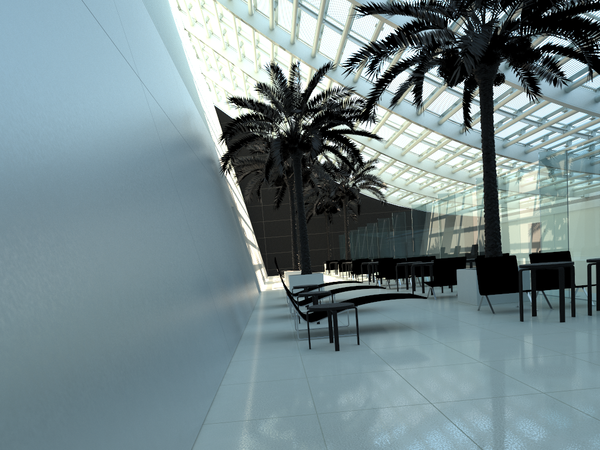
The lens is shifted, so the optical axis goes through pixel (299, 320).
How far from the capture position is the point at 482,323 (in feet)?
23.5

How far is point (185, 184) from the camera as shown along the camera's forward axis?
6.75 metres

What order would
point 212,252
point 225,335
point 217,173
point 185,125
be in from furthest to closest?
point 217,173 > point 185,125 > point 212,252 > point 225,335

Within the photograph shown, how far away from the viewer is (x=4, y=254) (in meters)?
1.63

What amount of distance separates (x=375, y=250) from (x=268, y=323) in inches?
703

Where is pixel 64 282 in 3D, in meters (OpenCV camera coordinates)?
(-0.93, -0.15, 2.01)

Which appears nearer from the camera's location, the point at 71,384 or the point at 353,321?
the point at 71,384

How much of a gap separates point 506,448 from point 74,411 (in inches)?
84.9

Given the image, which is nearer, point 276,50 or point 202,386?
point 202,386

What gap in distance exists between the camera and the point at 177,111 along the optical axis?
28.6ft

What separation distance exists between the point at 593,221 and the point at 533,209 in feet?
6.58

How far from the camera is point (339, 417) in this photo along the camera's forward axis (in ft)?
11.5

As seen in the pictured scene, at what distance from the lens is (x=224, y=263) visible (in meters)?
8.58

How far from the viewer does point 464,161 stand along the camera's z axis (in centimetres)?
2560

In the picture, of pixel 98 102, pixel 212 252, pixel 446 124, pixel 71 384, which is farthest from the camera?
pixel 446 124

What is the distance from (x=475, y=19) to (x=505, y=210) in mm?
4673

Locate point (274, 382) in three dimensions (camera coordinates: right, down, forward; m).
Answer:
(-0.23, 0.57, 4.66)

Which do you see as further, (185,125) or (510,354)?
(185,125)

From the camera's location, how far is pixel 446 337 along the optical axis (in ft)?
20.7

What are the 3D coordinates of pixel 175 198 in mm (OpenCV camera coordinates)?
(-1346, -1316, 5524)

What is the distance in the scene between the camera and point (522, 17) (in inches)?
367

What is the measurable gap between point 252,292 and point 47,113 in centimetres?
1160

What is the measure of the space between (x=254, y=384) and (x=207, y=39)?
26049 mm
